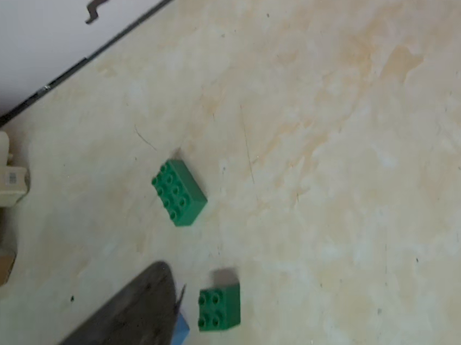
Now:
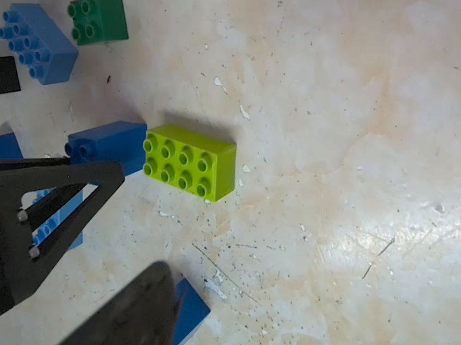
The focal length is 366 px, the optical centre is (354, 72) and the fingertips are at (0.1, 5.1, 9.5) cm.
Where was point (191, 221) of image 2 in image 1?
out of view
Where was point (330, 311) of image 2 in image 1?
out of view
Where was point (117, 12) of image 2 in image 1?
[235, 299]
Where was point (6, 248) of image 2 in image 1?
out of view
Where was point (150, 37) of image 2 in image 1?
[261, 325]
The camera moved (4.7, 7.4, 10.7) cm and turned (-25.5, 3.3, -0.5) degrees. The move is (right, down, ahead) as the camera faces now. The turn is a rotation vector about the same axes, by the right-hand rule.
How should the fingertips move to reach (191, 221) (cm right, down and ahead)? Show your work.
Match in image 1: out of view, so can't triangulate
Depth by eye ≈ 27.8 cm
Right of the camera ≈ -12.4 cm
Down from the camera ≈ 10.6 cm
From the fingertips = (right, down, depth) − fingertips = (-12.4, 10.6, 27.8) − (0.1, 5.1, 9.5) = (-12.5, 5.5, 18.3) cm
Is that point where the fingertips would close? no
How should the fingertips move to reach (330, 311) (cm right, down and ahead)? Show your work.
Match in image 1: out of view, so can't triangulate
Depth by eye ≈ 23.8 cm
Right of the camera ≈ -1.6 cm
Down from the camera ≈ 14.5 cm
From the fingertips = (right, down, depth) − fingertips = (-1.6, 14.5, 23.8) − (0.1, 5.1, 9.5) = (-1.7, 9.4, 14.3) cm
Is that point where the fingertips would close? no
